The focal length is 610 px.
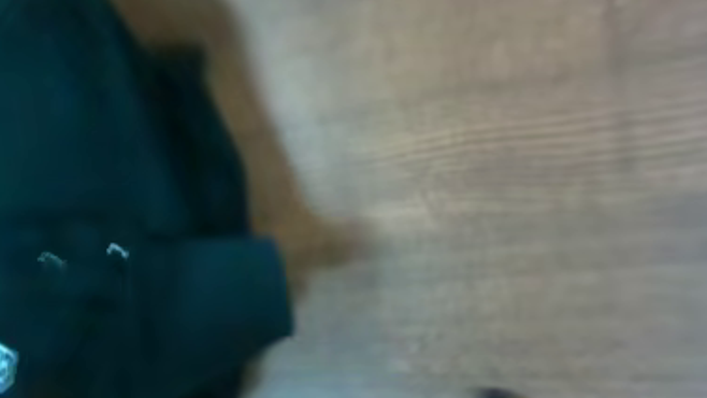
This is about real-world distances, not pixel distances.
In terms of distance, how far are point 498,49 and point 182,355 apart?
169 mm

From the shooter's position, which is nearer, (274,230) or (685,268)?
(685,268)

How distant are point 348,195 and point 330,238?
0.82 inches

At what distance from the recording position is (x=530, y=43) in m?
0.24

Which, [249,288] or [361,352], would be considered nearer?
[249,288]

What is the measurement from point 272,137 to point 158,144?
5.5 cm

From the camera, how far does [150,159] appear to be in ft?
0.76

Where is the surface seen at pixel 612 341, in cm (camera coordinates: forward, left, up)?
(24.0, -9.6, -5.3)

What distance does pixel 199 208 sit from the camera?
23.9 cm

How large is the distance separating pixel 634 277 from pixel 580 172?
4.3 centimetres

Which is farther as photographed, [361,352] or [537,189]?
[361,352]

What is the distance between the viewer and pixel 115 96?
23.3 cm

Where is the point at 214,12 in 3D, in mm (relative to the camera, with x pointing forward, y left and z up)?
(275, 65, 87)

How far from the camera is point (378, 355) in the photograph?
266mm

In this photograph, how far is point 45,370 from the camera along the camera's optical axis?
0.25m

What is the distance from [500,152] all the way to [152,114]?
0.14 m

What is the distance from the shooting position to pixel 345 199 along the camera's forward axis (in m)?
0.27

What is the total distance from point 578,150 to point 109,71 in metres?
0.18

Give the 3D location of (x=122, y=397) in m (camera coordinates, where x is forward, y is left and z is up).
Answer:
(0.229, 0.091, -0.078)

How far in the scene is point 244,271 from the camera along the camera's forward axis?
0.23 metres

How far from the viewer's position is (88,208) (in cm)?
23.1
